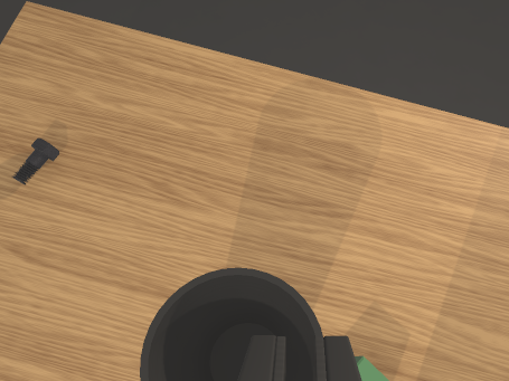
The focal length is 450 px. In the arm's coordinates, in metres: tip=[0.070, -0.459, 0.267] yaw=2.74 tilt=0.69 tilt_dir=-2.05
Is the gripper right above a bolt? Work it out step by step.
Bolt: pixel (36, 160)
Going straight down, the gripper lands at: (279, 363)
Offset right in the image ≈ -0.161 m
Offset up in the image ≈ 0.125 m
Image right, in the arm's axes = (cos(yaw), sin(yaw)) = (cos(2.74), sin(2.74)) = (-0.920, 0.391)
Image up, in the arm's axes = (-sin(yaw), cos(yaw)) = (-0.391, -0.920)
Move = offset right × image right + offset up × image up = -0.161 × (-0.920, 0.391) + 0.125 × (-0.391, -0.920) = (0.099, -0.178) m
Goal = tip + move = (0.070, -0.459) + (0.099, -0.178) = (0.169, -0.637) m
Distance to move = √(0.099² + (-0.178)²) = 0.204 m
Lined up (within 0.02 m)? 0.204 ≥ 0.02, so no
